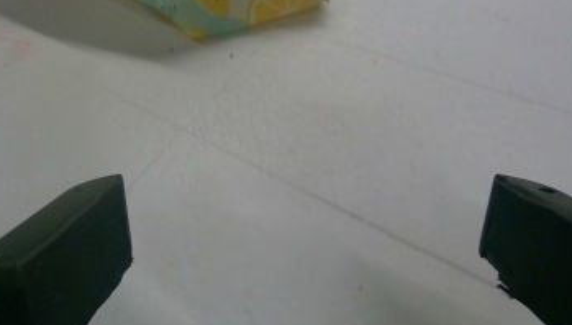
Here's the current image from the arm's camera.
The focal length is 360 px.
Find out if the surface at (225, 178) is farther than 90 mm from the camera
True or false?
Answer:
true
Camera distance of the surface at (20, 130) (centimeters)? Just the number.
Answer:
20
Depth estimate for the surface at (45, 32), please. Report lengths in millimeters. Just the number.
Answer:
245
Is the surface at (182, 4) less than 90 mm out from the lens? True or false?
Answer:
false
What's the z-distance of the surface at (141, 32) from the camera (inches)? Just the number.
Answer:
9
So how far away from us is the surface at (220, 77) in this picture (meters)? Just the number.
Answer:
0.20
